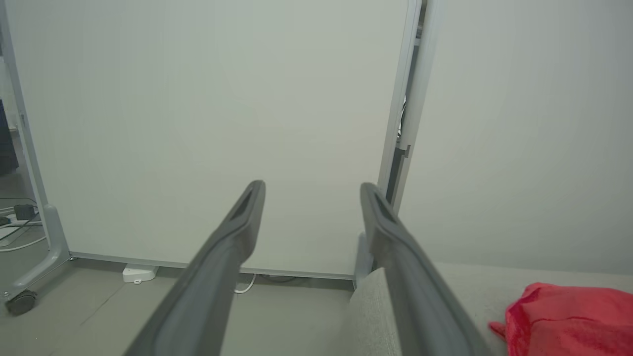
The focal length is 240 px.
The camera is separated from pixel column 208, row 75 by 0.576 m.
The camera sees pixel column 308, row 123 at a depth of 0.611 m.
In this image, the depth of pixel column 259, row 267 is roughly 0.754 m.
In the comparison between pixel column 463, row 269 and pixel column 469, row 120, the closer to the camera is pixel column 463, row 269.
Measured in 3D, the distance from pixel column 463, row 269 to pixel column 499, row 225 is 0.407 m.
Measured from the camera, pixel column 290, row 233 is 0.715 m away.
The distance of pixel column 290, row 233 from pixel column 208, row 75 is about 0.471 m.
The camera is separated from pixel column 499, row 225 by 0.699 m.
